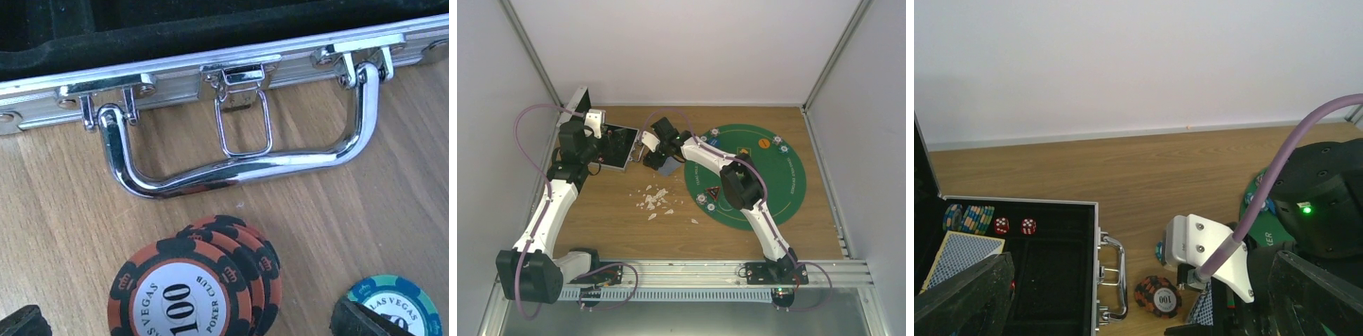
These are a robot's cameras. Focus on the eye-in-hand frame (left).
the blue chip at column 392, row 307 distance (gripper tips) (centimeters) ... 8.9
end effector approach offset of the case handle at column 246, row 162 (centimeters) ... 6.1
Aim at the case handle at column 246, row 162 image vertical direction ... up
lateral correction for the case handle at column 246, row 162 (centimeters; use signs: + is right) ... +2.1
